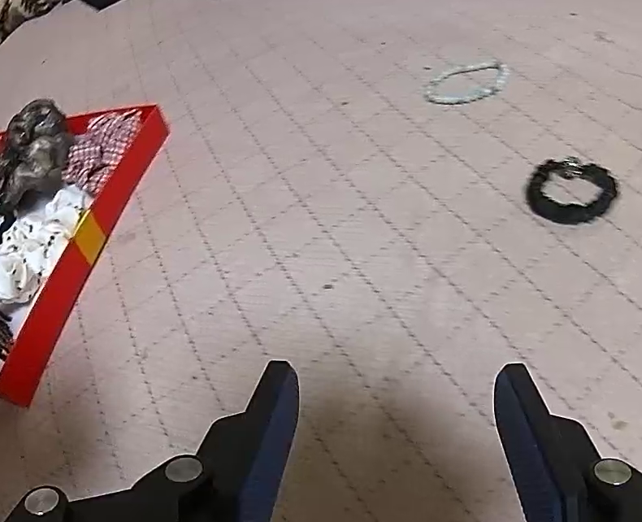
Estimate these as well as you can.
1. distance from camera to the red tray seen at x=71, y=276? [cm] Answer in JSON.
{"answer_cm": 30.8}
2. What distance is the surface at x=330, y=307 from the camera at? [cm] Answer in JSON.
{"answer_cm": 26.8}
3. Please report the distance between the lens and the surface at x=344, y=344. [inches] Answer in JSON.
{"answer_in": 9.9}
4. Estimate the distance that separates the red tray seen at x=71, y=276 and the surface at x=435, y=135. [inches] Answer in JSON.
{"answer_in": 10.6}
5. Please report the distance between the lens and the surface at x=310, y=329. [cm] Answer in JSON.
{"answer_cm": 26.2}
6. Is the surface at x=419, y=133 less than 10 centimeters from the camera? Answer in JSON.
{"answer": false}
